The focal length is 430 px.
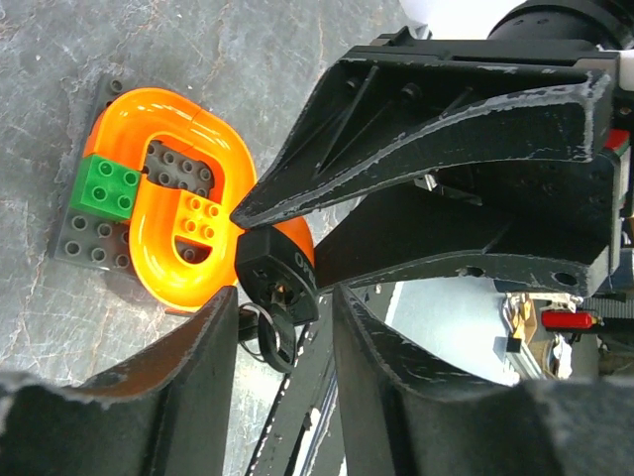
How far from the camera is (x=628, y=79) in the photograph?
0.409 feet

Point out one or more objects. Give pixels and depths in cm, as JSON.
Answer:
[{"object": "grey studded plate", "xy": [85, 242], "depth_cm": 25.4}]

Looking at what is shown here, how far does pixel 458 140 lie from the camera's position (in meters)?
0.13

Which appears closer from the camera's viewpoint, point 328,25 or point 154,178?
point 154,178

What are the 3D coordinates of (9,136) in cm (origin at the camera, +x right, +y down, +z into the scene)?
(-17.8, -5.9, 23.5)

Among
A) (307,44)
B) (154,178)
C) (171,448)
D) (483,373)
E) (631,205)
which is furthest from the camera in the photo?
(483,373)

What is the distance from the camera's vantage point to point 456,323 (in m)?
0.66

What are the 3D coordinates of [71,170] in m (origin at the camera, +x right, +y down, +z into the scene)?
(-0.155, -0.043, 0.260)

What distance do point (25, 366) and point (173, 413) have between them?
22.9 centimetres

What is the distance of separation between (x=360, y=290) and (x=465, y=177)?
31.5 cm

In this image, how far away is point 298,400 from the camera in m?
0.40

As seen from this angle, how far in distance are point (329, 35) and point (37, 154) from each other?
1.144 ft

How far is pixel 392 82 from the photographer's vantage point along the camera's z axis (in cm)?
15.9

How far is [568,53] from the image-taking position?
127mm

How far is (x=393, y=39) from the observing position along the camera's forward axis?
17.0cm

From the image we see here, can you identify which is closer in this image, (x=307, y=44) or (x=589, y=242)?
(x=589, y=242)

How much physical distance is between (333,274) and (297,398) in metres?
0.25

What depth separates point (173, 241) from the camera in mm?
282
